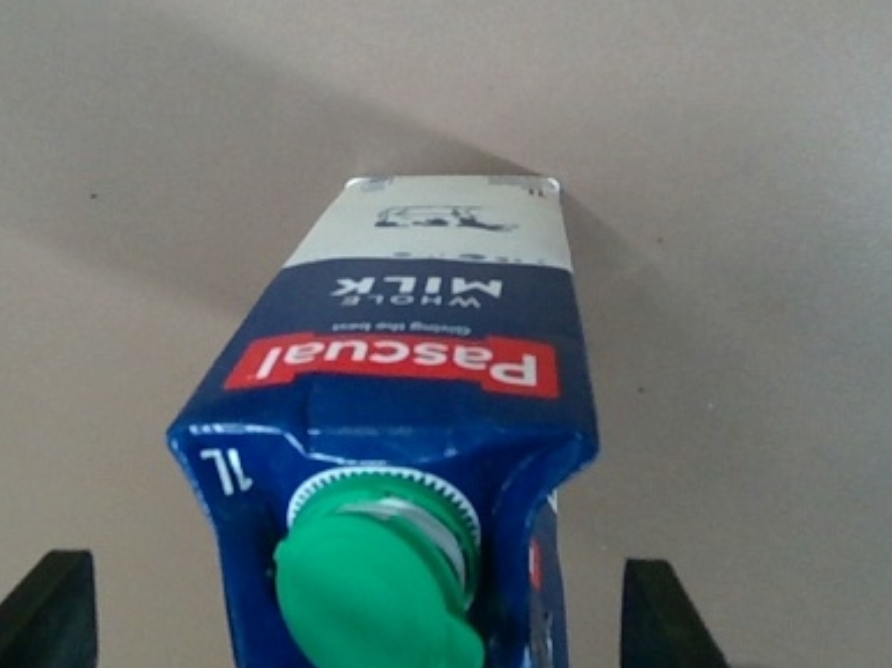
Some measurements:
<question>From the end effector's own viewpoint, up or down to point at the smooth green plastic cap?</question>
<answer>Up.</answer>
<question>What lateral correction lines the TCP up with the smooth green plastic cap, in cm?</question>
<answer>0.5 centimetres to the right.</answer>
